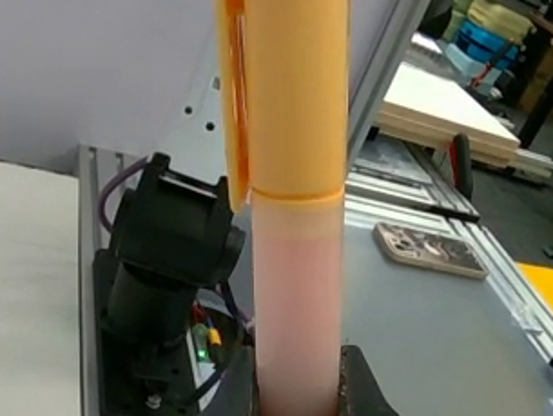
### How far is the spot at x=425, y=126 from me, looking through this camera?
Approximately 114.2 cm.

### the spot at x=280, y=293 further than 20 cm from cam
No.

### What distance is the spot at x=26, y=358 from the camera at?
Looks like 50.9 cm.

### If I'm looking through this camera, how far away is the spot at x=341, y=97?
10.2 cm, roughly.

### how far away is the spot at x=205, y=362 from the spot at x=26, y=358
Close to 13.8 cm.

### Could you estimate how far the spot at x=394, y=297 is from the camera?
Estimated at 77.7 cm.

